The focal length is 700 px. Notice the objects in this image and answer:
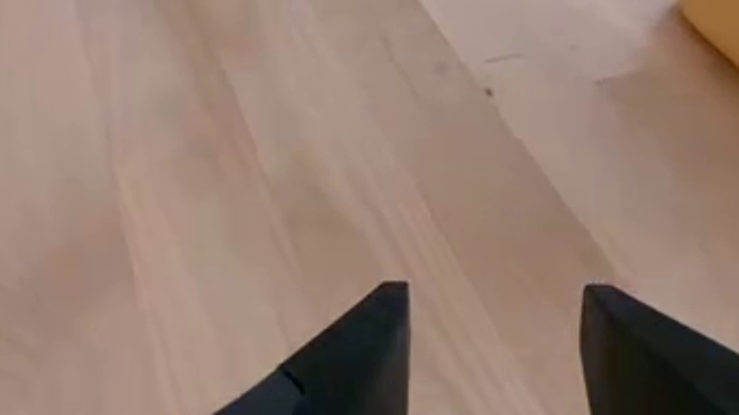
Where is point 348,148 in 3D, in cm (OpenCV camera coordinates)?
(-0.7, -2.1, 24.7)

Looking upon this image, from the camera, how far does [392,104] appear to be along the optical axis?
263mm

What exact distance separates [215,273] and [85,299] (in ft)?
0.115

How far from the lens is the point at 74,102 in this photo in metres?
0.255

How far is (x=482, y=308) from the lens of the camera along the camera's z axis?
0.676 ft

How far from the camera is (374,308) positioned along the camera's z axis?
0.310ft

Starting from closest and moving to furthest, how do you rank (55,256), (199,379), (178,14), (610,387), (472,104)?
(610,387) → (199,379) → (55,256) → (472,104) → (178,14)

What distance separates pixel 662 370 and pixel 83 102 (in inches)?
9.05

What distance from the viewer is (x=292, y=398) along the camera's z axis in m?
0.069

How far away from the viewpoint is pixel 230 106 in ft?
0.846

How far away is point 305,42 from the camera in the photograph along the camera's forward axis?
286 mm

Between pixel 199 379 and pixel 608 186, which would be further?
pixel 608 186

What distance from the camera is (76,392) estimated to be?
0.184 metres

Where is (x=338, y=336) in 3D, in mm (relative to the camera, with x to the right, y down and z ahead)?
(-4, 15, 85)

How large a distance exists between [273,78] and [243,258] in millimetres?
85

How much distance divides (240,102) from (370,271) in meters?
0.087

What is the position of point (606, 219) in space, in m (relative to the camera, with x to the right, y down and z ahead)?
(0.080, 0.004, 0.232)

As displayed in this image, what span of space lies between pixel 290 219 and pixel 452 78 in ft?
0.311

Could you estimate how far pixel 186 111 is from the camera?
0.255m

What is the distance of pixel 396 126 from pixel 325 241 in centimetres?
5.9

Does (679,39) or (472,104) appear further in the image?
(679,39)

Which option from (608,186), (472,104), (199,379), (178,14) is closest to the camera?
(199,379)

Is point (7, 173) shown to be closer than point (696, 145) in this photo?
Yes
